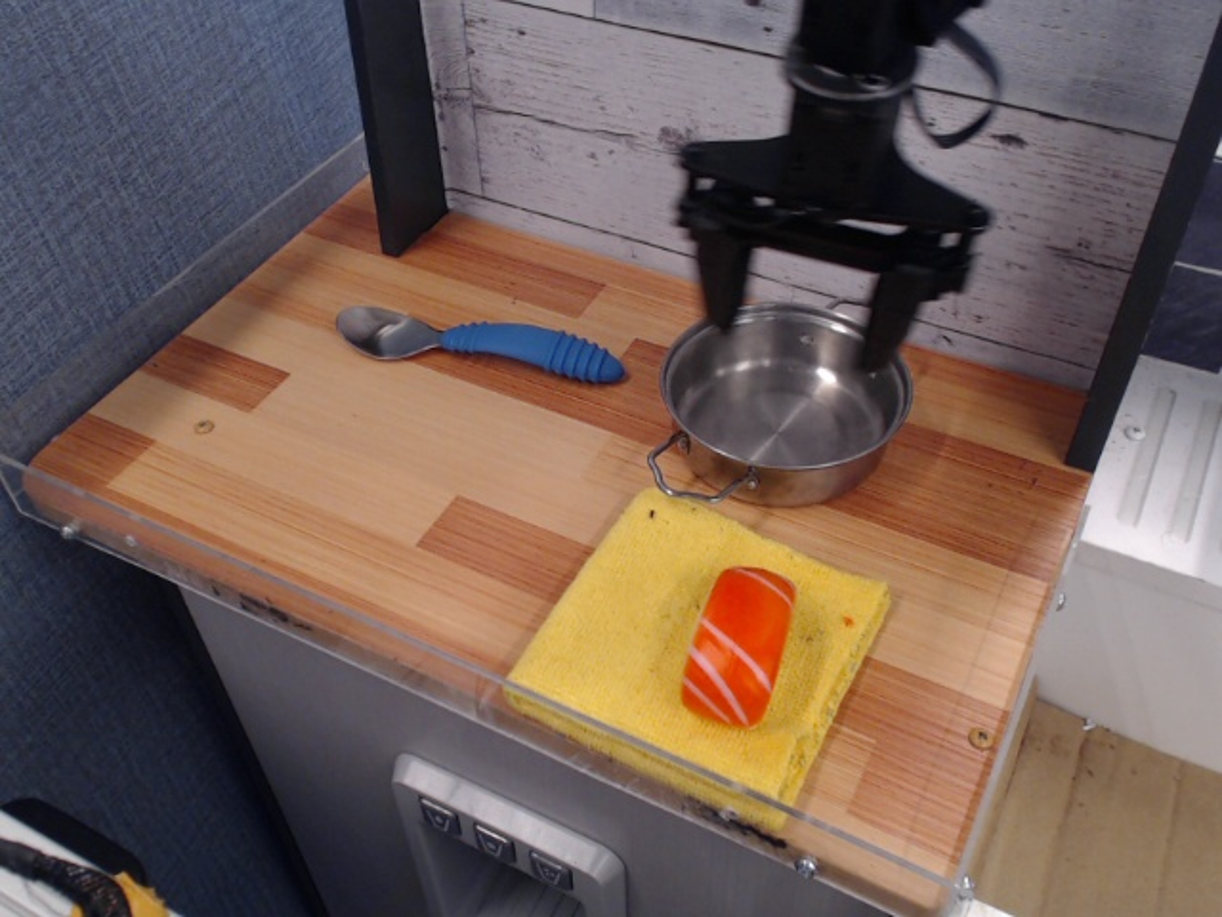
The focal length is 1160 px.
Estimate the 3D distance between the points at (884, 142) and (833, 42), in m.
0.047
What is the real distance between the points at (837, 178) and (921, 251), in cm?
3.9
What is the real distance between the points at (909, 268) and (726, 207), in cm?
6.4
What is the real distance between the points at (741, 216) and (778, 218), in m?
0.012
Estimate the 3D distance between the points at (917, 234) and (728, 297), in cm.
6.9
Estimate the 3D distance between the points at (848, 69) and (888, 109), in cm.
2.3
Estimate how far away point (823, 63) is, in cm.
33.5
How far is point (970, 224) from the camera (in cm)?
36.2
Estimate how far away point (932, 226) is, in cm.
36.4
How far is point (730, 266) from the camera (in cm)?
39.7
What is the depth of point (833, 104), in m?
0.332
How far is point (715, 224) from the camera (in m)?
0.387
